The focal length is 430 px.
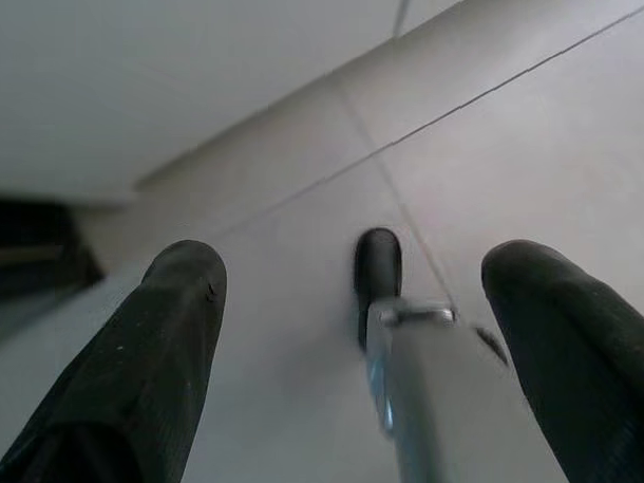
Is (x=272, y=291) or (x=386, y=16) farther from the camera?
(x=272, y=291)

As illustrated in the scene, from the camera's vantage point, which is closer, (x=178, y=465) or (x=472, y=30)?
(x=178, y=465)

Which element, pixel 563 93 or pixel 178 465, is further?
pixel 563 93

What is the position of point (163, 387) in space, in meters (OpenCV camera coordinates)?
(-0.023, 0.021, 0.063)

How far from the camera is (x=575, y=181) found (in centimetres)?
60.5

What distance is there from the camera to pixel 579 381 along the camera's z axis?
6.8 centimetres

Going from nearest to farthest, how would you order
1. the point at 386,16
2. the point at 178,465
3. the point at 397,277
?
1. the point at 178,465
2. the point at 386,16
3. the point at 397,277

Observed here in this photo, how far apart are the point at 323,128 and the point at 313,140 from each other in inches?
0.89

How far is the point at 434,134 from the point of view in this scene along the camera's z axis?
2.021 ft

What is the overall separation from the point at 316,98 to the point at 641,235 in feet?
1.65

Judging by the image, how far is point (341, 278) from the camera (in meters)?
0.62

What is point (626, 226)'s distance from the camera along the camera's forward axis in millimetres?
602

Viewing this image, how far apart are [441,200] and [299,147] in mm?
220

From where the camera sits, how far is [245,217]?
63.1cm

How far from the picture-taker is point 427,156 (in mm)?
617

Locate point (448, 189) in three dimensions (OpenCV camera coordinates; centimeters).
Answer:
(18.1, -7.4, 61.6)

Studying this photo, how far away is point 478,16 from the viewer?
610 mm

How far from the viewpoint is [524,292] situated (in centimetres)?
8.6

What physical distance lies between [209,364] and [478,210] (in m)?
0.58

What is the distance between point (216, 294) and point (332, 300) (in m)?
0.54

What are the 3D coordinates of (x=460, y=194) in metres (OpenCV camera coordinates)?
(0.199, -0.067, 0.615)

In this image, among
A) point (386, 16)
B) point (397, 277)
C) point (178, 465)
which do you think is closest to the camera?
point (178, 465)
